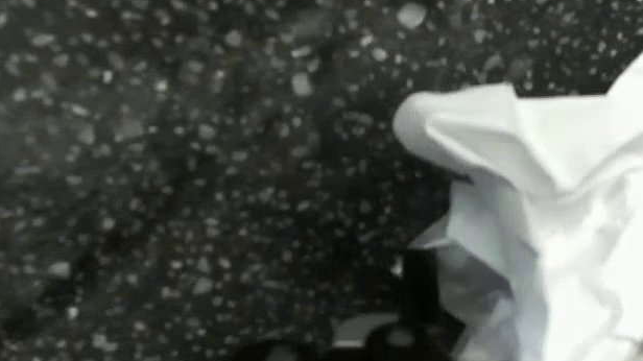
[INFO] the spot at pixel (479, 277) camera depth: 14.4 cm
[INFO] the spot at pixel (618, 350) distance from lens: 12.7 cm
[INFO] camera-to-crumpled white paper at (636, 174) distance: 13.3 cm
[INFO] the spot at pixel (74, 327) minus the spot at pixel (492, 123) depth: 2.9 cm
[INFO] the crumpled white paper at (636, 174) → the spot at pixel (598, 239) length: 1.5 cm
